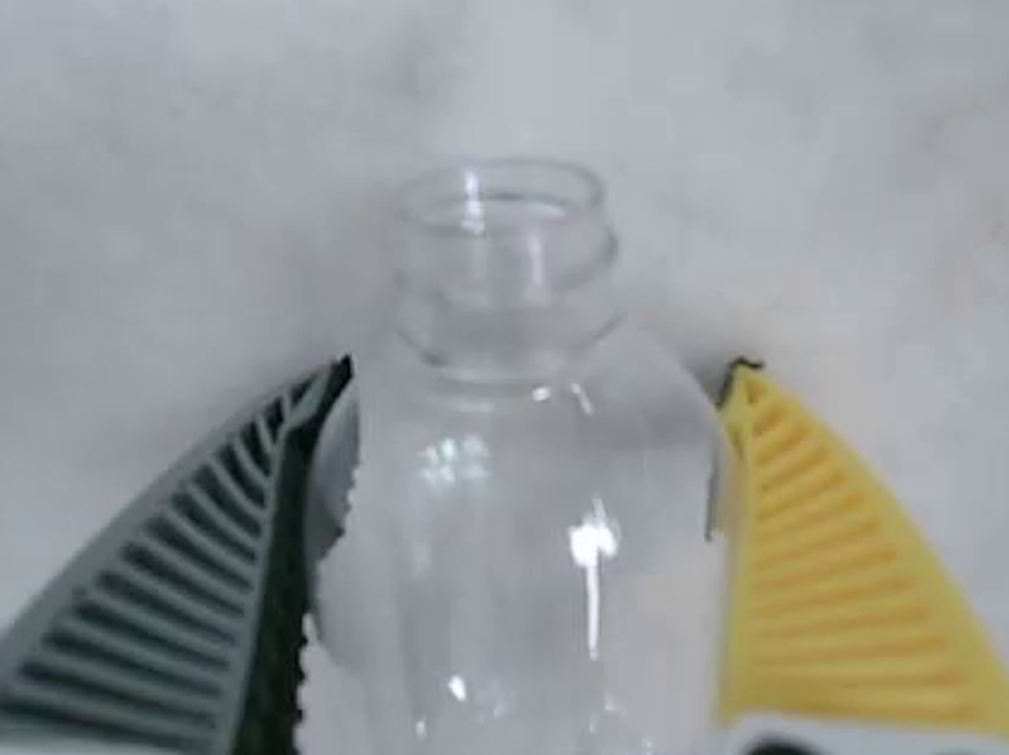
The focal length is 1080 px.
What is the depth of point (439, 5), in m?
0.11
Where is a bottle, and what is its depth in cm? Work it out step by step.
Position in the image: (535, 552)
Edge pixels: (356, 480), (725, 488)
Apparent size = √((725 − 356)² + (488 − 480)²) = 369 px
Real size ≈ 4.4 cm
Distance from the camera = focal length × real size / apparent size = 1080 × 4.4 / 369 = 12.9 cm
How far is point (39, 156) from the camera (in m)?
0.11
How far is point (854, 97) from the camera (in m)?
0.11
